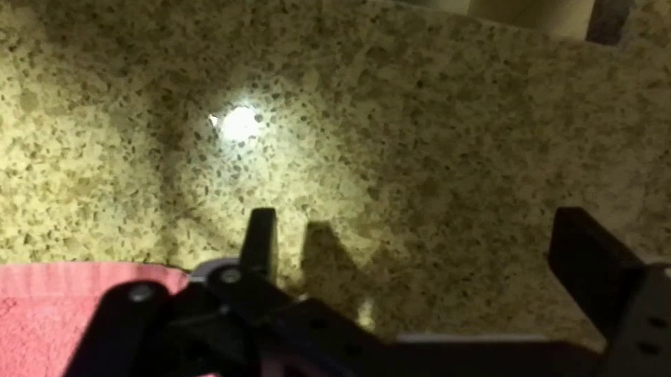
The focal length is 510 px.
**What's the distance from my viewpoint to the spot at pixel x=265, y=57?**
About 198 mm.

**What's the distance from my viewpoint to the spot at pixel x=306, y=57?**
About 197 mm.

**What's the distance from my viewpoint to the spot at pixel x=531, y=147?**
About 193 mm.

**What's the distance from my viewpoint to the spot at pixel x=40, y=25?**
About 202 mm.

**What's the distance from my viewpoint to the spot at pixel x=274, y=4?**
About 198 mm.

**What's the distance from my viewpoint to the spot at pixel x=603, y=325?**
About 136 mm.

